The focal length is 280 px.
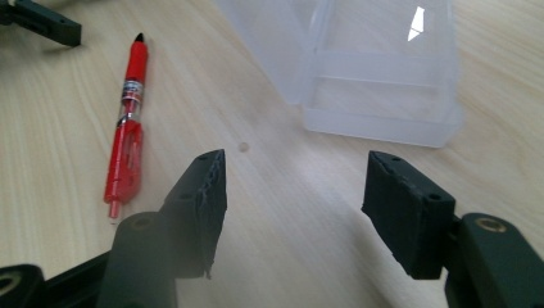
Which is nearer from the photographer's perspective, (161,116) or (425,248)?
(425,248)

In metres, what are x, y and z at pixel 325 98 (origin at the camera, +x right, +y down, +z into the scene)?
(0.032, -0.033, 0.164)

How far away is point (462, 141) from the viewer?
0.452 feet

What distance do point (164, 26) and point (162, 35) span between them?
1.2 centimetres

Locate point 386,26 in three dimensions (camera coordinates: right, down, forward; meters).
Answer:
(0.078, -0.087, 0.189)

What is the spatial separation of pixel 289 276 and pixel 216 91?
0.393 ft

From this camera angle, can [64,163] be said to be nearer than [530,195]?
No

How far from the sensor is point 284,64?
0.14 meters

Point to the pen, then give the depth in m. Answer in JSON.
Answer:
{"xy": [127, 136], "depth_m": 0.159}

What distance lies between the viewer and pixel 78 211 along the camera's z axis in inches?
5.88

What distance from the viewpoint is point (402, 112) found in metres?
0.15

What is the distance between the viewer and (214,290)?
0.12 meters

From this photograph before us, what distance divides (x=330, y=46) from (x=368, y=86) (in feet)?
0.14

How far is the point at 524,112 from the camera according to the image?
0.462 ft

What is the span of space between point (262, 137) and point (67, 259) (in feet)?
0.38

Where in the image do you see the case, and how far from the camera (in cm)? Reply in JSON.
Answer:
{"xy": [386, 71], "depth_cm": 16.8}

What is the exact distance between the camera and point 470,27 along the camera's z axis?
17.7 cm

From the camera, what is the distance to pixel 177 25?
227mm

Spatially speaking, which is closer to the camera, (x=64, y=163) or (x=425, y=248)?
(x=425, y=248)
